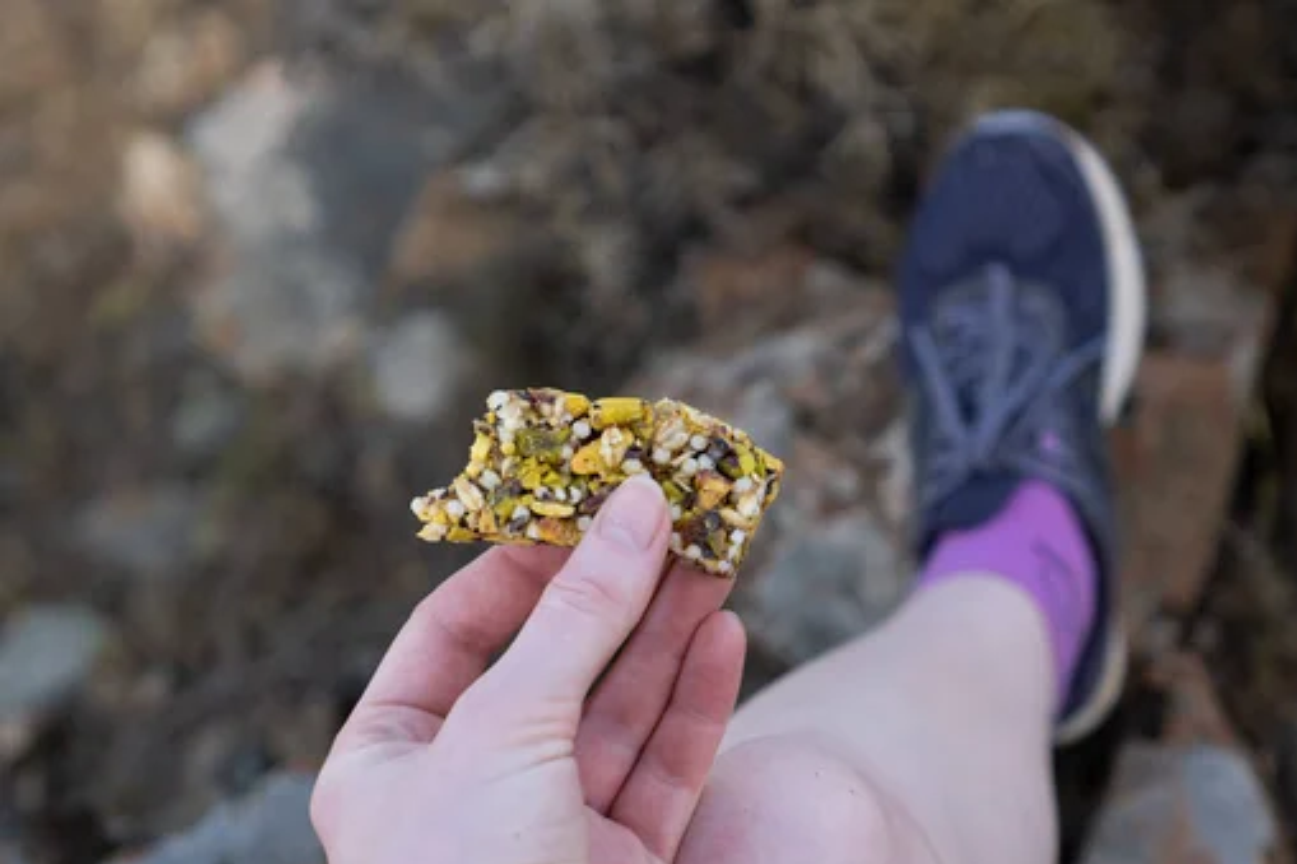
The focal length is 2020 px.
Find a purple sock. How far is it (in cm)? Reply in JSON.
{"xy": [1033, 564], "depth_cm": 72.0}
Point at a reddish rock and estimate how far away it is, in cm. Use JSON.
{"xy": [1175, 477], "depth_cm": 74.9}
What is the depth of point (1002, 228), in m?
0.787
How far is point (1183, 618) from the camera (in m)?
0.737
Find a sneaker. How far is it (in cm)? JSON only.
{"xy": [1025, 350], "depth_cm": 78.7}
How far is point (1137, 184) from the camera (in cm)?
76.3
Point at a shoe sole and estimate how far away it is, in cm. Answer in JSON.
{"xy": [1112, 355], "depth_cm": 76.8}
